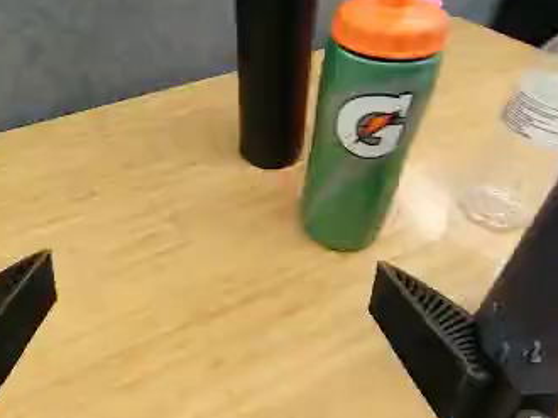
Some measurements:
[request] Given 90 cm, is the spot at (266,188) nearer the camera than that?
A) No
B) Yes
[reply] B
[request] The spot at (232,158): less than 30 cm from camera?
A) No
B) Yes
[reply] A
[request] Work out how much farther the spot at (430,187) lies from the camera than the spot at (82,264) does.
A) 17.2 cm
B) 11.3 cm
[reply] B
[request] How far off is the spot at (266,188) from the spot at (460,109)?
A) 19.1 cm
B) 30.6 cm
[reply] B
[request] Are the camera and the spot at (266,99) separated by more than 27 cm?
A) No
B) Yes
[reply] B
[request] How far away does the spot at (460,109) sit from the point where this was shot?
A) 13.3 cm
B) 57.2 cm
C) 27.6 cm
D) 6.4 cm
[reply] B
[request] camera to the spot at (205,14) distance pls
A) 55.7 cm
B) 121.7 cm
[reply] A
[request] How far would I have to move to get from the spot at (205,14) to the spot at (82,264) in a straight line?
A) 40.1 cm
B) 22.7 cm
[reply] A
